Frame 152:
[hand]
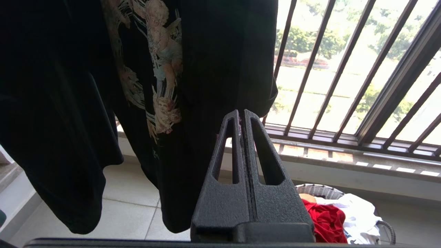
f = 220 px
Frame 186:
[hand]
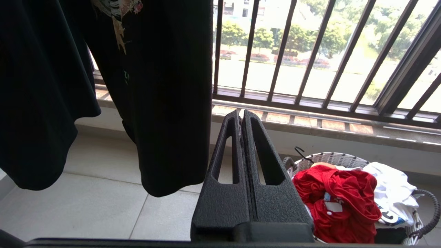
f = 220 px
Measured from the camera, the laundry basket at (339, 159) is 80.9 centimetres away.
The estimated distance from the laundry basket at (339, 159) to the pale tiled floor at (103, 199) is 98.7 centimetres.
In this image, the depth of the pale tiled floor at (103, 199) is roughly 98.5 centimetres.
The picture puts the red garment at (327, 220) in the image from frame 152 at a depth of 74.3 centimetres.
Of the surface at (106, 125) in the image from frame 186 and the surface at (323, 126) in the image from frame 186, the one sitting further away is the surface at (106, 125) in the image from frame 186.
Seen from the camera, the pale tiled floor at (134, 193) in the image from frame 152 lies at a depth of 123.2 centimetres.
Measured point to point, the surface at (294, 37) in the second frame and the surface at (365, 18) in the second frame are 24.2 centimetres apart.
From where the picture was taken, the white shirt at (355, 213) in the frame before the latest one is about 82.5 centimetres away.
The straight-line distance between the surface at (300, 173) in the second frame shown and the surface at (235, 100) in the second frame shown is 48.9 centimetres.
